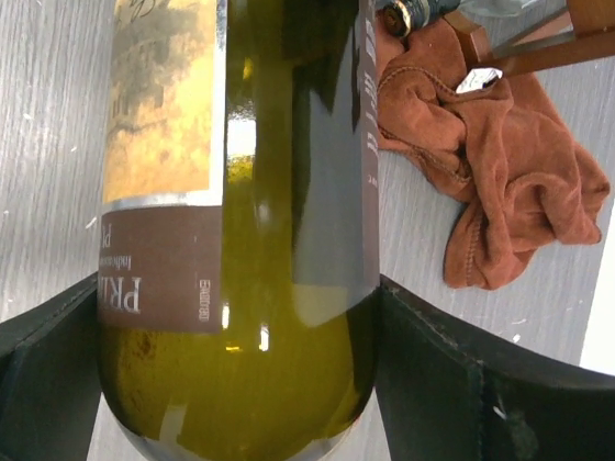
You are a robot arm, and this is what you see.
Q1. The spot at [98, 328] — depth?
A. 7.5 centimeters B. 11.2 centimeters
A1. B

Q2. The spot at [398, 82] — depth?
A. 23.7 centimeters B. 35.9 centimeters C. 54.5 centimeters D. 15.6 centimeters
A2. B

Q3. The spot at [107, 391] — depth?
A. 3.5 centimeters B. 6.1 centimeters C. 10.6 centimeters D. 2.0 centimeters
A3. C

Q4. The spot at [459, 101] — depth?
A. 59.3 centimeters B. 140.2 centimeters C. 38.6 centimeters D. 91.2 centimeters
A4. C

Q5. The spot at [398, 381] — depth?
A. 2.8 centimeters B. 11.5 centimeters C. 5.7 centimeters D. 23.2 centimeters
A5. B

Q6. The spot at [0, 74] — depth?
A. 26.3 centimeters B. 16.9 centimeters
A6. A

